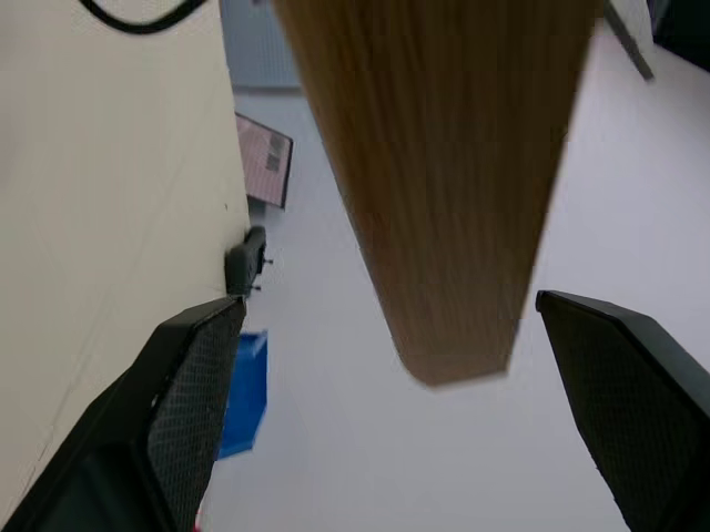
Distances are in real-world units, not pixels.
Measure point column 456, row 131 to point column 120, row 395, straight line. ~6.8 centimeters
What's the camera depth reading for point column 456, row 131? ~7.5 centimeters
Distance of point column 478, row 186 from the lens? ~8.5 centimeters
